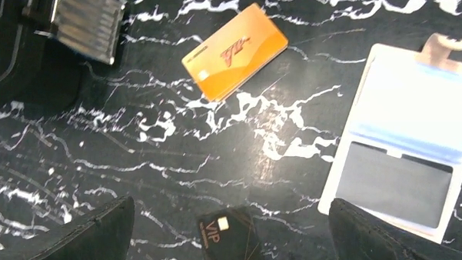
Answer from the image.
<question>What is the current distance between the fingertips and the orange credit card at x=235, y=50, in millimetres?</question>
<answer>216</answer>
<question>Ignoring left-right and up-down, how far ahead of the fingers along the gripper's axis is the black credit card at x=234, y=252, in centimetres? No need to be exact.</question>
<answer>6</answer>
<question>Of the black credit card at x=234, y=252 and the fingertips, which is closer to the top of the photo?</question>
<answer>the fingertips</answer>
